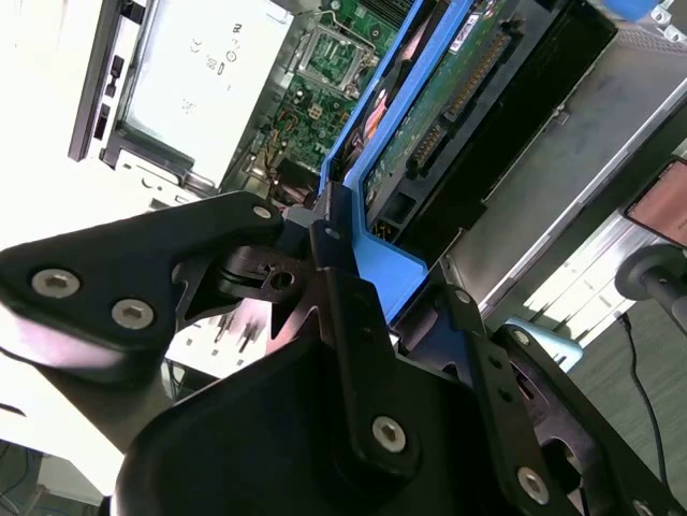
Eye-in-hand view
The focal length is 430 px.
Prompt: Depth to the spot at pixel (245, 63), please. [cm]
Response: 27.5

Prompt: Depth to the spot at pixel (339, 428), please. [cm]
Response: 6.4

Prompt: Depth to the spot at pixel (341, 292), please. [cm]
Response: 8.8

Prompt: Depth to the spot at pixel (44, 393), please. [cm]
Response: 6.5

Prompt: Depth to the spot at pixel (244, 112), please. [cm]
Response: 29.1

Prompt: Depth to the spot at pixel (186, 338), please. [cm]
Response: 61.0

